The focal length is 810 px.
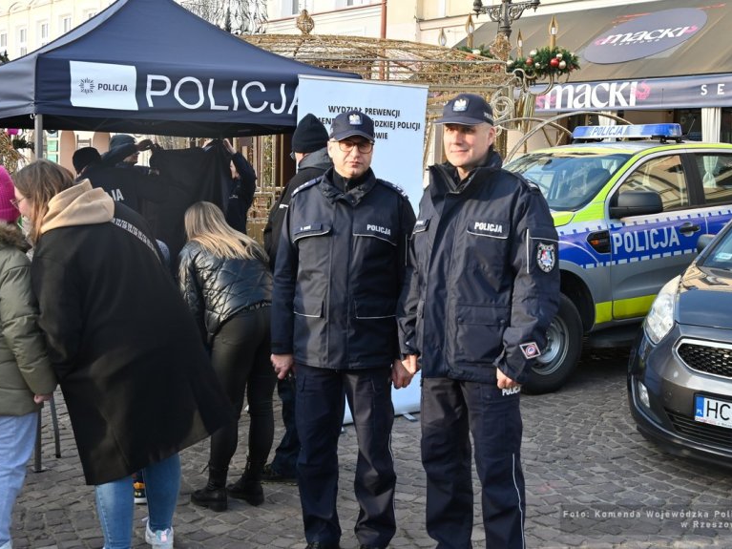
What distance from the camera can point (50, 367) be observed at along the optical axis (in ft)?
10.6

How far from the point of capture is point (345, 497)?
4417 millimetres

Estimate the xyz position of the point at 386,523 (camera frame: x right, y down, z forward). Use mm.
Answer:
(95, 1130, 3677)

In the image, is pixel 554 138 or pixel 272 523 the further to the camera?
pixel 554 138

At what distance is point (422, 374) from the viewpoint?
3.31 meters

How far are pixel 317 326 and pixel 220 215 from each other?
1024 mm

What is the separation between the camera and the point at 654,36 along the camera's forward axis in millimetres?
14004

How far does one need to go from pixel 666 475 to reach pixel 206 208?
307cm

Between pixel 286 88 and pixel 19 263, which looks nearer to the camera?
pixel 19 263

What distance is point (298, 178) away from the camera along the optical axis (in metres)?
4.47

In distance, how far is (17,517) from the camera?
413 cm

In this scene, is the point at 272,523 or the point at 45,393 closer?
the point at 45,393

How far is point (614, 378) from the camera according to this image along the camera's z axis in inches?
272

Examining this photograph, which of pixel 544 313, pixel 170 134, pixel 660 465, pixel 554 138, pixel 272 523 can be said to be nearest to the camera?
pixel 544 313

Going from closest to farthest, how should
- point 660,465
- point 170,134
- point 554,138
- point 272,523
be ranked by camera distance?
1. point 272,523
2. point 660,465
3. point 170,134
4. point 554,138

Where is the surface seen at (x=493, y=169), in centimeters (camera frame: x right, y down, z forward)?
(51, -42, 322)

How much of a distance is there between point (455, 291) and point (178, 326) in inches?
44.8

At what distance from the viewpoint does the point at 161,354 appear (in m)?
3.26

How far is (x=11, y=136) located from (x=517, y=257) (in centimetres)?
1020

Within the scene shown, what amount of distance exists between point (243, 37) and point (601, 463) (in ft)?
17.7

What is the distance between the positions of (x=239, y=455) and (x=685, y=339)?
2.74 m

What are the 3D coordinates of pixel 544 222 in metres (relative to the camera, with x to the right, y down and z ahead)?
(0.69, -0.20, 3.14)

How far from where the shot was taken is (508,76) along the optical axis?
25.9 feet
